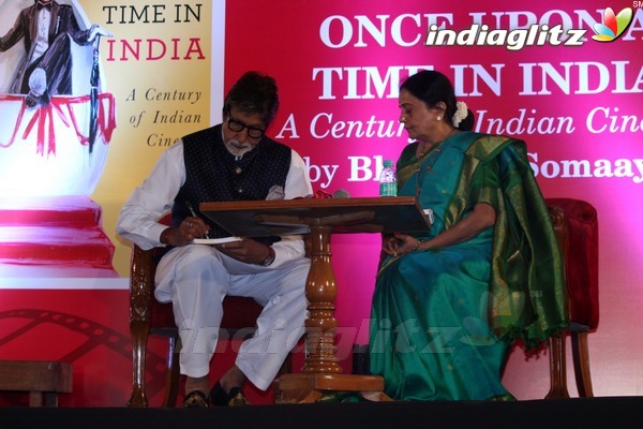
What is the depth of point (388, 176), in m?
4.36
